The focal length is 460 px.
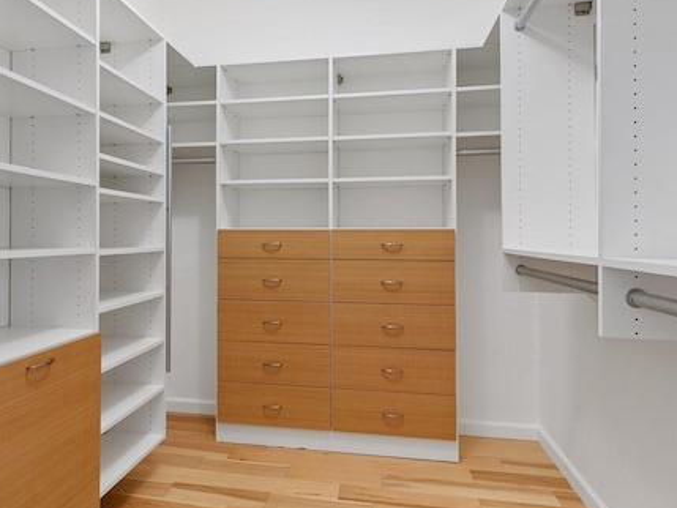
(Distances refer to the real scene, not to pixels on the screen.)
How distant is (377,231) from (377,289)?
1.03ft

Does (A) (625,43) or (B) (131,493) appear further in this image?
(B) (131,493)

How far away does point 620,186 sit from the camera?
106 centimetres

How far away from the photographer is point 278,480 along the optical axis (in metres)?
2.29

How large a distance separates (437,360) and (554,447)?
791mm

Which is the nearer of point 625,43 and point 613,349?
point 625,43

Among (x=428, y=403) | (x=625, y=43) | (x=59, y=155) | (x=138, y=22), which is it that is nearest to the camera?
(x=625, y=43)

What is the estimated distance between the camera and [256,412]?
2627 millimetres

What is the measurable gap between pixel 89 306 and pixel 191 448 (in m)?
1.27

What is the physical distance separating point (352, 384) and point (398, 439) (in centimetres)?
38

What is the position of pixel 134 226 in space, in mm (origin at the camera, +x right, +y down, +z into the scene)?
(-1038, -142, 2272)

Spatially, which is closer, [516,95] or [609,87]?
[609,87]

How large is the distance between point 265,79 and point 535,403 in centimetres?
256

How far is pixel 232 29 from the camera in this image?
2981mm

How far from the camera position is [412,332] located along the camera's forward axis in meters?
2.50

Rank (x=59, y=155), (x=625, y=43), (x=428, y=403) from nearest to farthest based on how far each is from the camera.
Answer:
(x=625, y=43) < (x=59, y=155) < (x=428, y=403)

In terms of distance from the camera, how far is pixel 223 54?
9.86 feet

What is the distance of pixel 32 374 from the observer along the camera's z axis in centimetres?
133

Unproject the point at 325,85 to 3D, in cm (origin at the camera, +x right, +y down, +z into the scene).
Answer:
(-9, -105, 285)

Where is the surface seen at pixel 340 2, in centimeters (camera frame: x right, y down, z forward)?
(0, -160, 289)

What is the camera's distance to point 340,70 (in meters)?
2.66

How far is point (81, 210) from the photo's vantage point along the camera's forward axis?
1686 millimetres

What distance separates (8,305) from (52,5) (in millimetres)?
1185
